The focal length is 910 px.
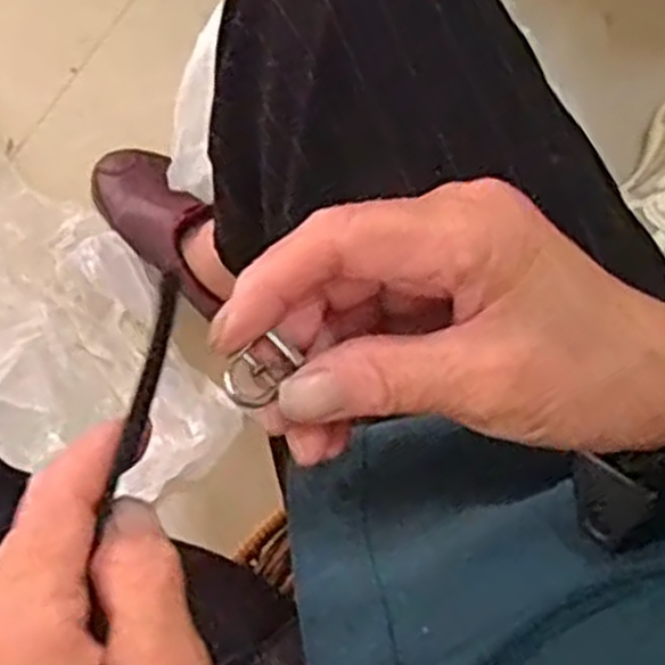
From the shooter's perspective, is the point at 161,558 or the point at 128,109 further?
the point at 128,109

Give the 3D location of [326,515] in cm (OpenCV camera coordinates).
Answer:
(-0.3, 7.1, 36.5)

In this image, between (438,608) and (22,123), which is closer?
(438,608)

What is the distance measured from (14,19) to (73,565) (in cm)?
81.9

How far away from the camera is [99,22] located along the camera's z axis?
35.60 inches

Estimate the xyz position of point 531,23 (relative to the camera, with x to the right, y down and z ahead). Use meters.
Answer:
(0.201, -0.313, 0.909)

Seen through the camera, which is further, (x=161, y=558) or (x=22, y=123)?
(x=22, y=123)

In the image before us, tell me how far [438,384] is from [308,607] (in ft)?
0.45

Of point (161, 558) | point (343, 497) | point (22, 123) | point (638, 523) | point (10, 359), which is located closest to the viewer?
point (161, 558)

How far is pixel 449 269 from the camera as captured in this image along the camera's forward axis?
0.23 meters

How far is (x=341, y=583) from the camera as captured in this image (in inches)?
13.48

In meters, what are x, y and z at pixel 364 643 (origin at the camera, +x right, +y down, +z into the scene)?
(0.011, 0.106, 0.324)

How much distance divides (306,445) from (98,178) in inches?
25.06

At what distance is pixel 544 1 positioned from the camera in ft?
3.04

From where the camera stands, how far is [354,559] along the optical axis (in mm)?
350

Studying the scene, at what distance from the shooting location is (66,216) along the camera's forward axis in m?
0.83

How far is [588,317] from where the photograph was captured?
239mm

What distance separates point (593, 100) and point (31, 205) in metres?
0.56

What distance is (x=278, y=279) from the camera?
231 millimetres

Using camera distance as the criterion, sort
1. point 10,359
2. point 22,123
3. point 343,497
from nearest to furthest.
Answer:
1. point 343,497
2. point 10,359
3. point 22,123

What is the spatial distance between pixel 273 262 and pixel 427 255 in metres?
0.04

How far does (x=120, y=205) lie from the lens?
0.80 m

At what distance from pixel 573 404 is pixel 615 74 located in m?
0.76
